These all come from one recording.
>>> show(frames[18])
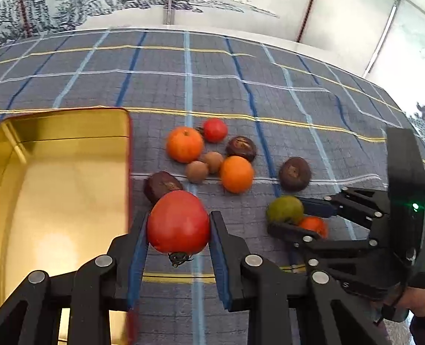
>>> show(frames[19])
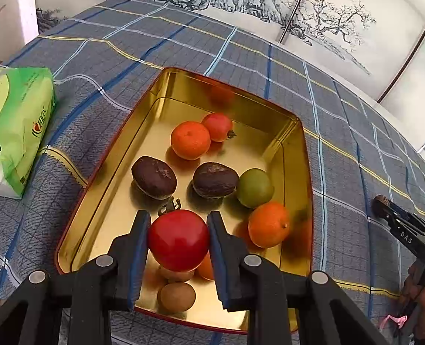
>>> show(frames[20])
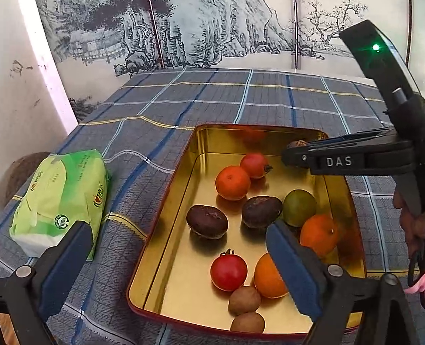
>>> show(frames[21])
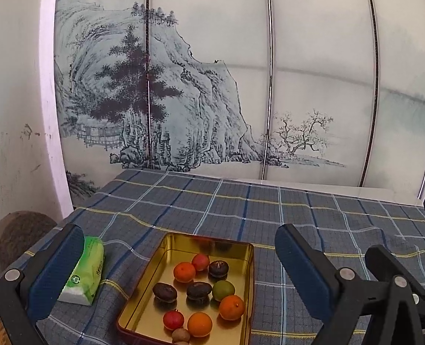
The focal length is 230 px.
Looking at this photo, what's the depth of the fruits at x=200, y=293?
Close to 330 mm.
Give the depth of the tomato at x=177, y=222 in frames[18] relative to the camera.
The camera is 99 mm from the tomato at x=177, y=222 in frames[18].
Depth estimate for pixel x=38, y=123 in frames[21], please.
Looks like 862 mm.
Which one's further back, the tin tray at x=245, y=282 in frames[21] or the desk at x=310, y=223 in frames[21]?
That would be the desk.
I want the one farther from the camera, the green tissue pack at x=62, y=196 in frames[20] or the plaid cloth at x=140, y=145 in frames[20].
That's the plaid cloth.
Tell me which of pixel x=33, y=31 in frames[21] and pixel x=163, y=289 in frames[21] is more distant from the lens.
Pixel x=33, y=31 in frames[21], by depth.
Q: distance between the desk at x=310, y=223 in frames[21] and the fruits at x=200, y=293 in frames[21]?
Approximately 384 mm.
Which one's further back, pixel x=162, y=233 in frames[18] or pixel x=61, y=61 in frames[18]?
I'd go with pixel x=61, y=61 in frames[18].
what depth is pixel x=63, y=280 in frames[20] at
The camera is 70 mm from pixel x=63, y=280 in frames[20].
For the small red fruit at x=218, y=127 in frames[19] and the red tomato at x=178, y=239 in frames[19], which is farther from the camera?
the small red fruit
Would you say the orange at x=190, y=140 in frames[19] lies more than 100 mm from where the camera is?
yes
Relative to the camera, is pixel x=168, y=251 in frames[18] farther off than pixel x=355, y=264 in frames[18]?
no
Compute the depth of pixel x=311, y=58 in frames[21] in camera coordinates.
It's roughly 778 mm from the lens.
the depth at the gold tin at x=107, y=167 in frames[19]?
Somewhere near 164 mm.
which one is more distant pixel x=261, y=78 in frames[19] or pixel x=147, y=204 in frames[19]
It's pixel x=261, y=78 in frames[19].
